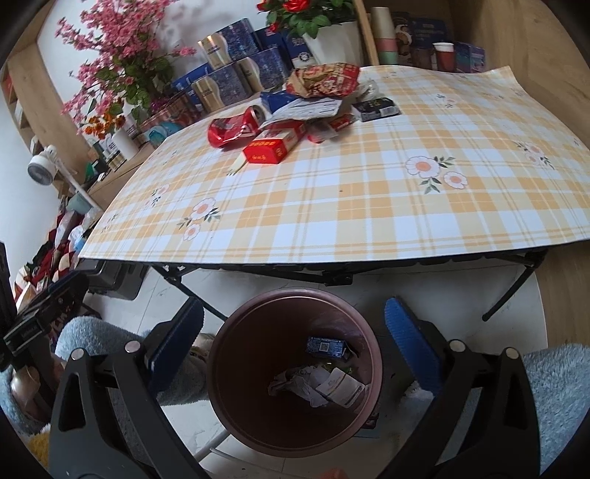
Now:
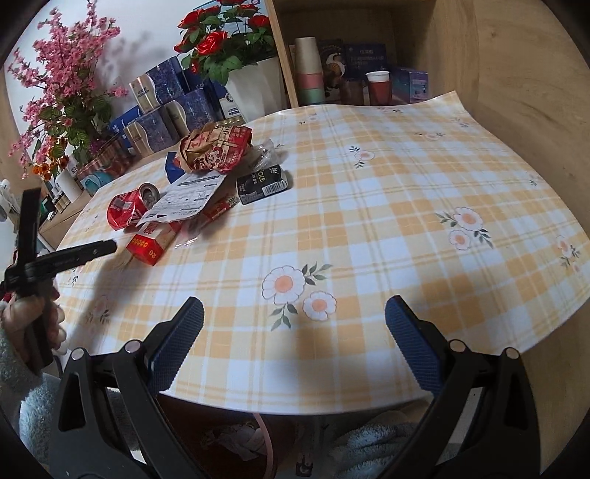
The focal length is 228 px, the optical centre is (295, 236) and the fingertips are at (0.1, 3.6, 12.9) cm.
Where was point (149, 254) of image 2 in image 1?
[276, 152]
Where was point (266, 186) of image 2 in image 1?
[382, 108]
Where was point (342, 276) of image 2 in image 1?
[464, 165]
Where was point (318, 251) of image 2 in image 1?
[441, 149]
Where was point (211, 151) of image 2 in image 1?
[326, 80]
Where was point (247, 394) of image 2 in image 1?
[418, 242]
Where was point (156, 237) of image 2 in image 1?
[282, 138]
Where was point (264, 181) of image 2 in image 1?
[380, 105]
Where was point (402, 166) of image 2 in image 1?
[481, 111]
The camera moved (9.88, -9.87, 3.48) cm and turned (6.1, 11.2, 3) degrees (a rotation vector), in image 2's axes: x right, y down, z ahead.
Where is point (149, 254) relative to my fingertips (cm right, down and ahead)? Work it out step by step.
Match in image 1: (276, 152)
Lens distortion: too large to triangulate
Depth ≈ 24.2 cm
Right of the camera ≈ -18.2 cm
Down from the camera ≈ 2.3 cm
From the fingertips = (right, down, depth) − fingertips = (-18.2, 2.3, 24.2) − (0.1, 3.6, 12.9) = (-18.3, -1.3, 11.3) cm
Between the fingers? no
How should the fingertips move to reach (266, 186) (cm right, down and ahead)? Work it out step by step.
Match in image 1: (382, 108)
Lens distortion: too large to triangulate
Depth ≈ 28.1 cm
Right of the camera ≈ -3.7 cm
Down from the camera ≈ -6.3 cm
From the fingertips = (right, down, depth) − fingertips = (-3.7, -6.3, 28.1) − (0.1, 3.6, 12.9) = (-3.8, -9.9, 15.2) cm
Between the fingers? no
